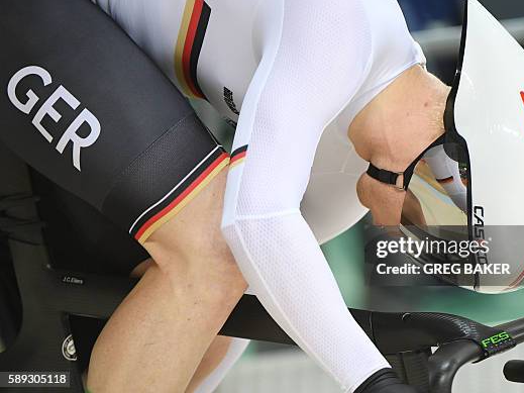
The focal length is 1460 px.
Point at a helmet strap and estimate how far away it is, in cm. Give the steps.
Pixel: (404, 174)
Endpoints: (380, 181), (443, 142)
Apparent size = sqrt((443 - 380)^2 + (181 - 142)^2) = 74 px
Actual size: about 8.4 cm
Distance = focal length * actual size / apparent size = 1460 * 8.4 / 74 = 165.7 cm
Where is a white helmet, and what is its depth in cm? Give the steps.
Pixel: (497, 167)
Endpoints: (495, 292), (499, 23)
Apparent size = sqrt((499 - 495)^2 + (292 - 23)^2) = 269 px
Actual size: about 29.7 cm
Distance = focal length * actual size / apparent size = 1460 * 29.7 / 269 = 161.2 cm
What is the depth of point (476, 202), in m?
1.608
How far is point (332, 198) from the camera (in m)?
1.761
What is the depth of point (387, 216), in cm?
169.5
